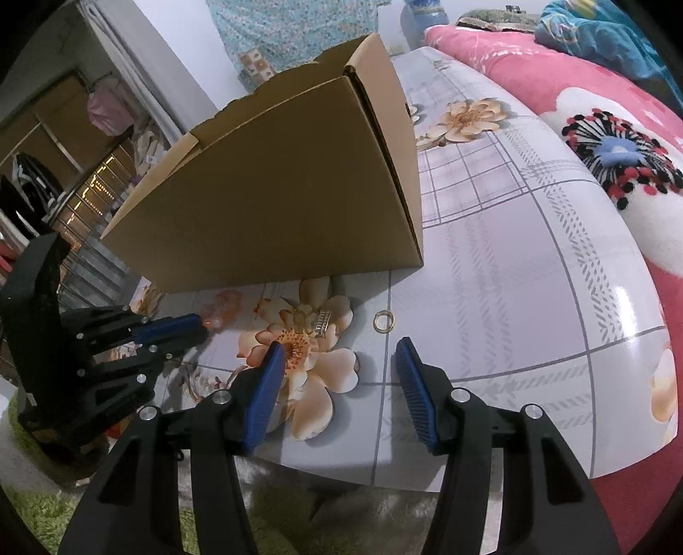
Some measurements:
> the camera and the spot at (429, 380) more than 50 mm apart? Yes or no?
yes
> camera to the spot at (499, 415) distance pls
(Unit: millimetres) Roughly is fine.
around 65 mm
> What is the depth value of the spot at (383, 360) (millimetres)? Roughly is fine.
around 129 mm
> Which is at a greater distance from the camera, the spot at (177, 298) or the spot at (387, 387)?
the spot at (177, 298)
